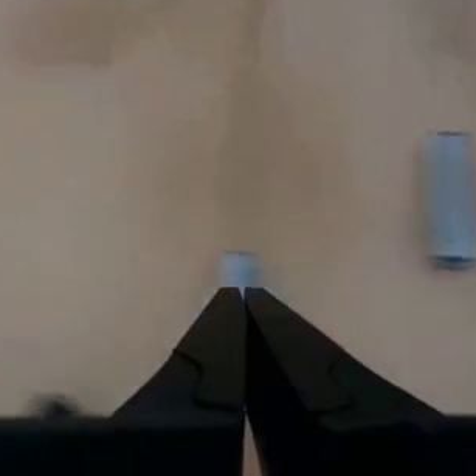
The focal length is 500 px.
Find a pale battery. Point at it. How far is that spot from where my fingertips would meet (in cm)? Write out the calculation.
Where the fingertips would meet: pixel (239, 311), depth: about 11.0 cm
Pale battery: pixel (238, 267), depth: about 15.1 cm
Forward = object depth - fingertip depth = 15.1 - 11.0 = 4.1 cm
Right of the fingertips: about 0.3 cm
Down from the fingertips: about -0.6 cm
Total distance = sqrt(forward^2 + right^2 + down^2) = sqrt(4.1^2 + 0.3^2 + (-0.6)^2) = 4.2 cm
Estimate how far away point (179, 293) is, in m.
0.15
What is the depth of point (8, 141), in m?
0.17
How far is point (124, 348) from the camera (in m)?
0.14
